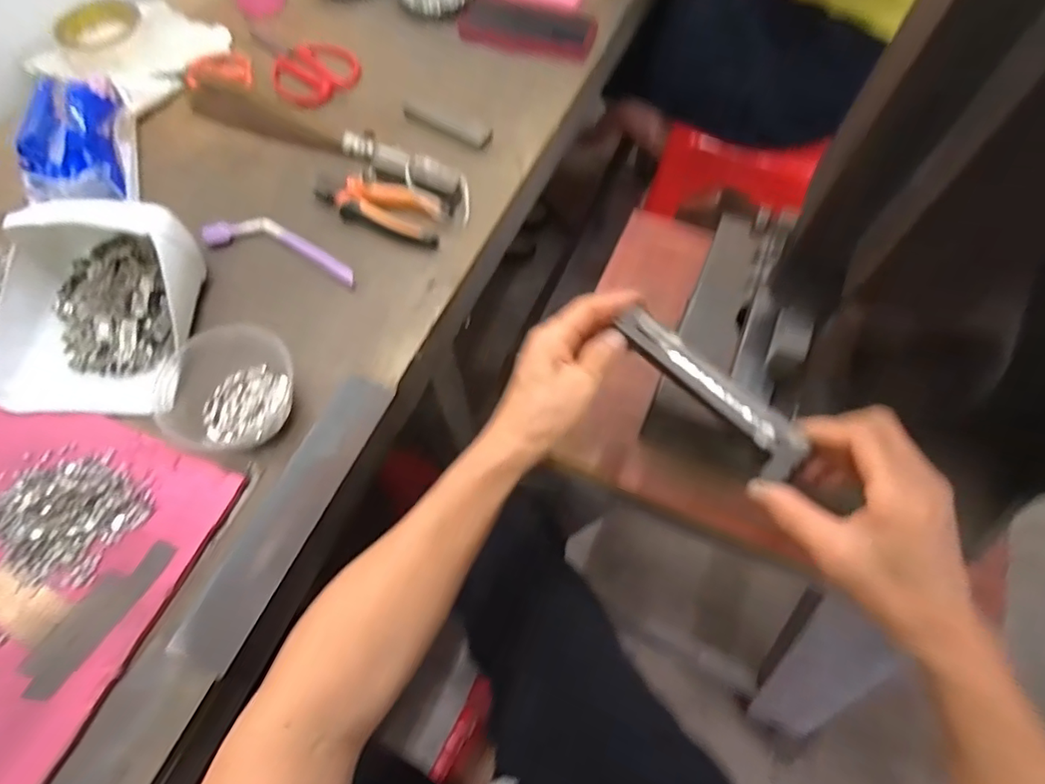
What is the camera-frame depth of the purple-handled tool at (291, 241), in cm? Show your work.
Edge pixels: (201, 227), (353, 272)
Physical size across the view ≈ 15.7 cm
Apparent size = √((353 − 201)² + (272 − 227)²) = 159 px
Focal length ≈ 550 px
Distance from the camera = focal length × physical size / apparent size = 550 × 15.7 / 159 = 54.3 cm
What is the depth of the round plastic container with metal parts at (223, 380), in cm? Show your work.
Edge pixels: (156, 388), (293, 388)
Physical size across the view ≈ 11.7 cm
Apparent size = 293 − 156 = 137 px
Distance from the camera = focal length × physical size / apparent size = 550 × 11.7 / 137 = 47.0 cm
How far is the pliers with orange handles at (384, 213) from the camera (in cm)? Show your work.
Edge pixels: (314, 190), (439, 236)
Physical size across the view ≈ 13.8 cm
Apparent size = √((439 − 314)² + (236 − 190)²) = 133 px
Distance from the camera = focal length × physical size / apparent size = 550 × 13.8 / 133 = 57.1 cm
